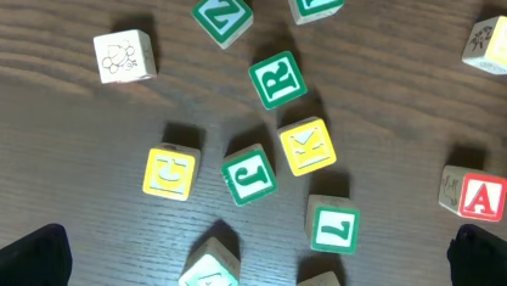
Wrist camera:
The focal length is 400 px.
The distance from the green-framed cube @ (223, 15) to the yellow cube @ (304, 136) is 4 inches.
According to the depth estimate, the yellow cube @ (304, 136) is 10 inches from the camera.
